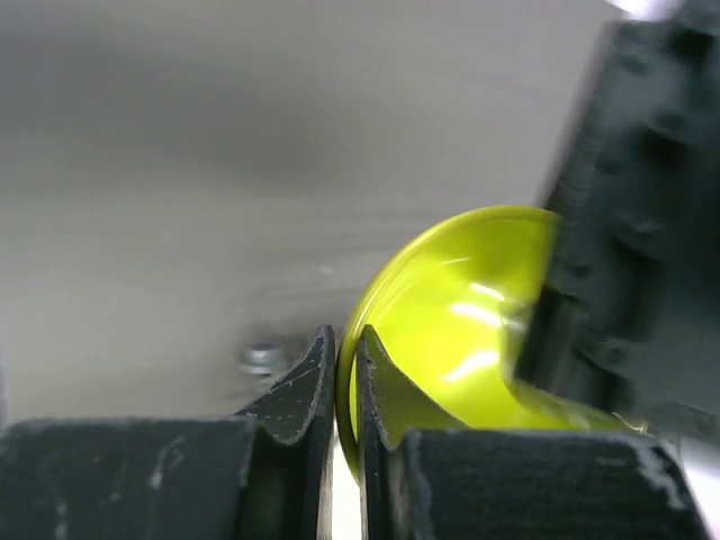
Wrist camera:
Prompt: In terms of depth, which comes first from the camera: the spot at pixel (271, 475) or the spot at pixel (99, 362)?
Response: The spot at pixel (271, 475).

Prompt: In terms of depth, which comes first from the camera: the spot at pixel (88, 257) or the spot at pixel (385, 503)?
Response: The spot at pixel (385, 503).

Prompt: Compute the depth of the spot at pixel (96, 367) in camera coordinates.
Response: Approx. 288 millimetres.

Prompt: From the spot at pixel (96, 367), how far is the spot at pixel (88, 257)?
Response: Approx. 73 millimetres.

